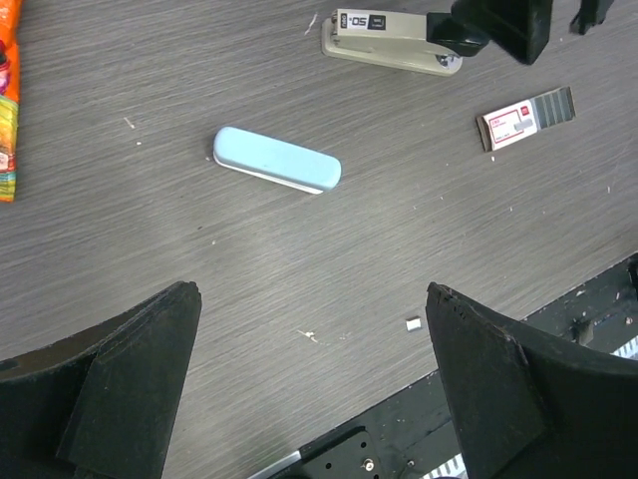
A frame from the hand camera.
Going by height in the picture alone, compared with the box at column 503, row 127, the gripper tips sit lower.
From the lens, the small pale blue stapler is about 317 millimeters away.
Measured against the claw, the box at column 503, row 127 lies right.
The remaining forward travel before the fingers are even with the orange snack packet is 135 millimeters.
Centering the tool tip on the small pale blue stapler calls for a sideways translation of 9 millimeters left.
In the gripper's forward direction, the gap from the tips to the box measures 283 millimeters.
